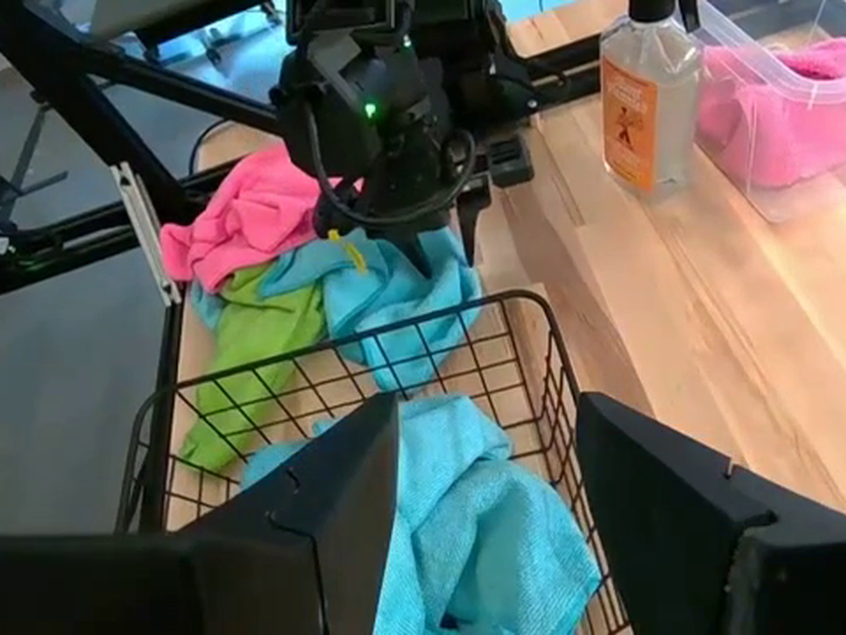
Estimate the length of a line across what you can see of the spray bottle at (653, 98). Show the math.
Real size ≈ 7.7 cm
Opposite edges: (601, 98), (697, 98)
Apparent size = 697 - 601 = 96 px
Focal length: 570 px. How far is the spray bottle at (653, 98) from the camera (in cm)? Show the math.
Depth = focal length × real size / apparent size = 570 × 7.7 / 96 = 45.7 cm
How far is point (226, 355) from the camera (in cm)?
50.9
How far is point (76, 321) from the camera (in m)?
1.94
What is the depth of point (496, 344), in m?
0.49
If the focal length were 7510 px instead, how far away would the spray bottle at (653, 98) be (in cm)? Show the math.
Depth = focal length × real size / apparent size = 7510 × 7.7 / 96 = 602.4 cm
